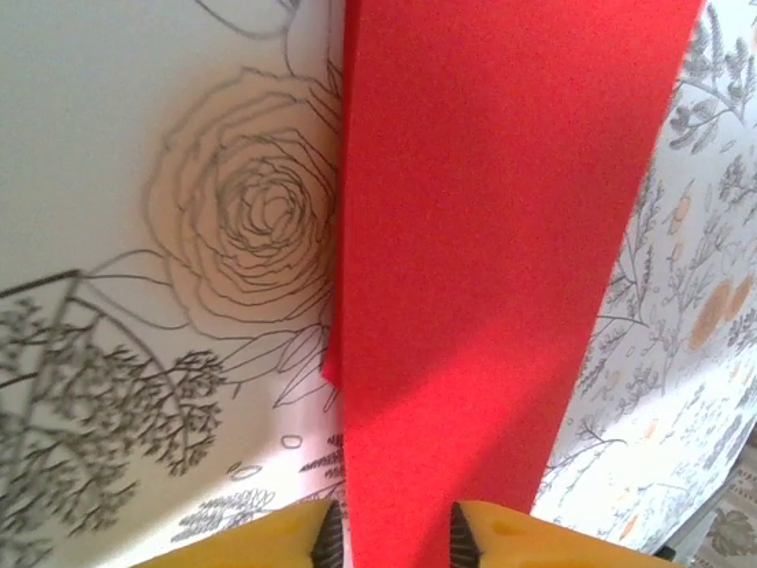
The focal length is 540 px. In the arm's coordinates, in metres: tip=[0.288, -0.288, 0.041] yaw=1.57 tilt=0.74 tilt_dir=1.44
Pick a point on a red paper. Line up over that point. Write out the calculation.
Red paper: at (505, 117)
Where the gripper would land: (313, 449)
Gap right in the image ≈ 0.046 m
Gap up in the image ≈ 0.060 m
Image right, in the arm's axes = (cos(yaw), sin(yaw)) = (cos(1.57), sin(1.57)) = (0.001, 1.000)
Image up, in the arm's axes = (-sin(yaw), cos(yaw)) = (-1.000, 0.001)
Move = gap right · image right + gap up · image up = 0.046 · (0.001, 1.000) + 0.060 · (-1.000, 0.001) = (-0.060, 0.046) m
Goal = tip + move = (0.288, -0.288) + (-0.060, 0.046) = (0.228, -0.242) m
Distance to move = √((-0.060)² + 0.046²) = 0.076 m
Lined up before moving (within 0.02 m)? 0.076 ≥ 0.02, so no
